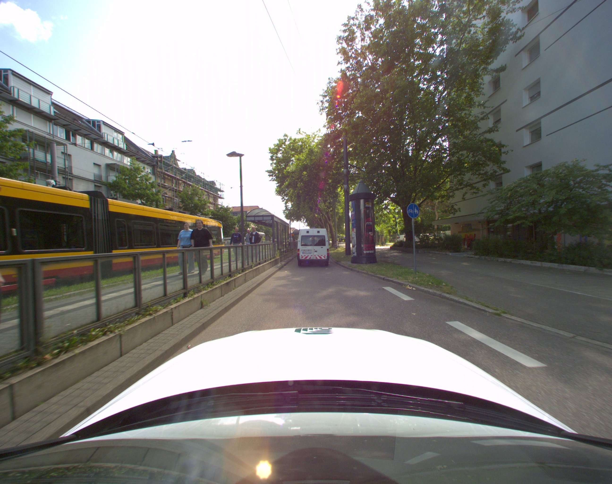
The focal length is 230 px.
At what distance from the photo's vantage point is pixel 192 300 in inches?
178

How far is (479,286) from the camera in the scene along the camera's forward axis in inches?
266

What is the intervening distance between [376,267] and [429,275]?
3.19m

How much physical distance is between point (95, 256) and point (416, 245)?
2023 cm

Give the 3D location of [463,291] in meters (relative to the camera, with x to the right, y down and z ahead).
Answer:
(4.31, 1.40, 6.44)

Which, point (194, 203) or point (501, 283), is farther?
point (194, 203)

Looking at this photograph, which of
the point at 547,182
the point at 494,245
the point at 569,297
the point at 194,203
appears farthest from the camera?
the point at 194,203

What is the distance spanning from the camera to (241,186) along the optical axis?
886 centimetres

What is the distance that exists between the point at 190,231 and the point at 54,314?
19.1ft

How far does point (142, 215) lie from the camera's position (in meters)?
11.2

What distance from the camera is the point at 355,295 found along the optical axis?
6432 mm

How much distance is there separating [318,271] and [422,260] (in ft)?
22.3

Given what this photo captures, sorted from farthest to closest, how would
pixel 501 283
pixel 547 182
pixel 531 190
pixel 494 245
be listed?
pixel 494 245 → pixel 531 190 → pixel 547 182 → pixel 501 283

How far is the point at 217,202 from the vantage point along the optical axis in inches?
2584

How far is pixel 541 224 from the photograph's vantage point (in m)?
9.38

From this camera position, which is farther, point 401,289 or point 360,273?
point 360,273

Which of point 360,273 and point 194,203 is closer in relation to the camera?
point 360,273

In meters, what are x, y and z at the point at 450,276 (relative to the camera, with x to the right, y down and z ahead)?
(5.15, 1.30, 8.39)

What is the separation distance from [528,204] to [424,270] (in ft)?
15.0

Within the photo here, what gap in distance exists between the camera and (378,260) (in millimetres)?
15556

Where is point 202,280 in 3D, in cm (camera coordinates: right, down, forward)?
(-245, 89, 519)

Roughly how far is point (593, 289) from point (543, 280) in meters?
1.23

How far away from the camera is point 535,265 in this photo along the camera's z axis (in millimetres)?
9740
